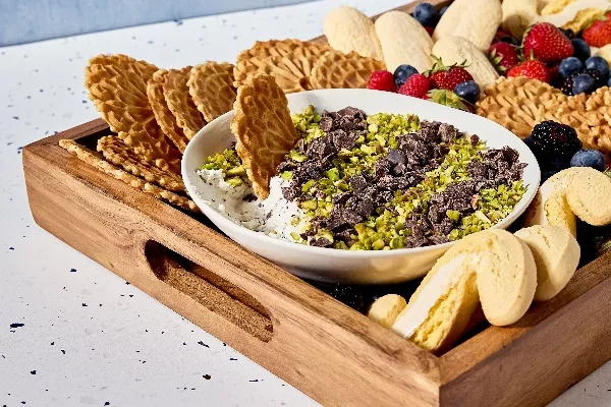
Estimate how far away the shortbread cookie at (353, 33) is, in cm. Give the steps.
Edge pixels: (324, 34), (376, 34)
Physical span ≈ 3.4 cm
Span in pixels = 376 - 324 = 52 px
Focal length ≈ 1270 px
Distance from the camera = focal length * physical span / span in pixels = 1270 * 3.4 / 52 = 83.0 cm
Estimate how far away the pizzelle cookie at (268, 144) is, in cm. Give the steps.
Edge pixels: (239, 87), (269, 194)
Physical span ≈ 5.8 cm
Span in pixels = sqrt((269 - 239)^2 + (194 - 87)^2) = 111 px
Distance from the camera = focal length * physical span / span in pixels = 1270 * 5.8 / 111 = 66.4 cm
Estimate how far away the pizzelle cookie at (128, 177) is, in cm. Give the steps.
Edge pixels: (58, 141), (197, 211)
Physical span ≈ 8.1 cm
Span in pixels = sqrt((197 - 58)^2 + (211 - 141)^2) = 156 px
Distance from the camera = focal length * physical span / span in pixels = 1270 * 8.1 / 156 = 65.9 cm
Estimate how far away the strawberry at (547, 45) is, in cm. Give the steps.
Edge pixels: (522, 45), (573, 45)
Physical span ≈ 3.3 cm
Span in pixels = 573 - 522 = 51 px
Distance from the camera = focal length * physical span / span in pixels = 1270 * 3.3 / 51 = 82.2 cm
